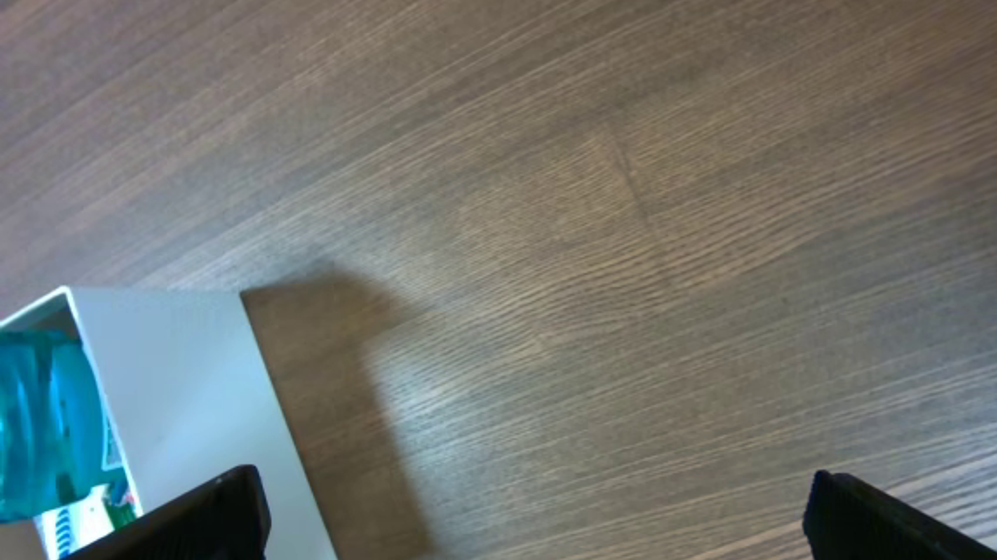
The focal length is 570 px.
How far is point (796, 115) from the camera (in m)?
0.28
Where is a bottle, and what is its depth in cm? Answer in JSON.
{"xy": [56, 435], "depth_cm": 23.0}
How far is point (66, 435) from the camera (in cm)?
23.2
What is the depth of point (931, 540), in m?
0.07
